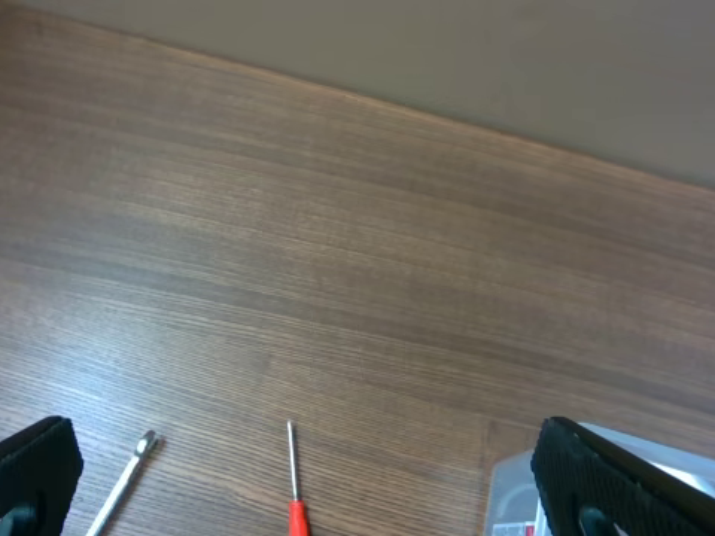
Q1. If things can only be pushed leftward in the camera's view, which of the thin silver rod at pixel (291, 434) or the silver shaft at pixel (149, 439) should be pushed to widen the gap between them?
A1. the silver shaft

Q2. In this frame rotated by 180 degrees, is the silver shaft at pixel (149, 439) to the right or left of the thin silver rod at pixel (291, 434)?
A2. right

